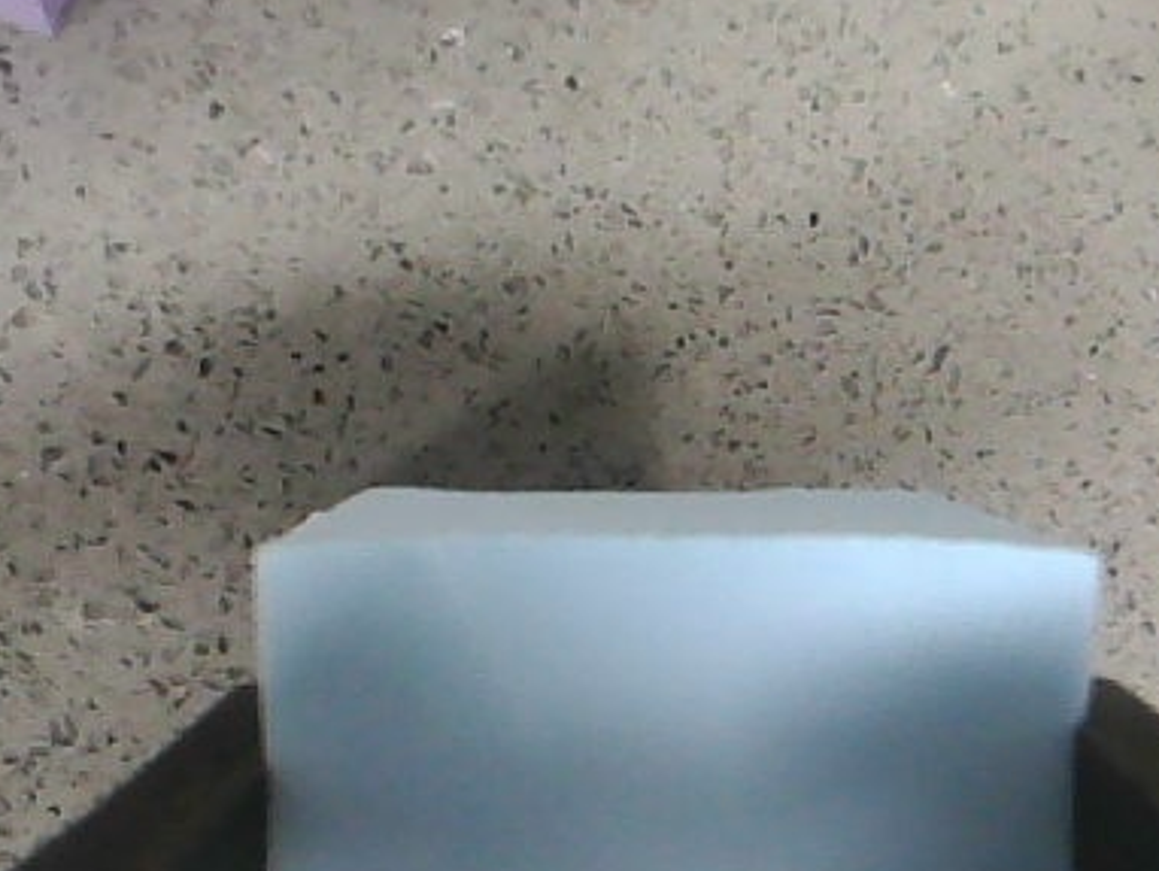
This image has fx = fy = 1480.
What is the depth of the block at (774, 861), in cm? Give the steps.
Real size ≈ 5.5 cm
Endpoints: (271, 861), (1069, 861)
Size in the image = 1069 - 271 = 798 px
Depth = focal length · real size / size in the image = 1480 · 5.5 / 798 = 10.2 cm
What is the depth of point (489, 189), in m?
0.235
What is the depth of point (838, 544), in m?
0.103
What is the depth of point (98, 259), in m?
0.218
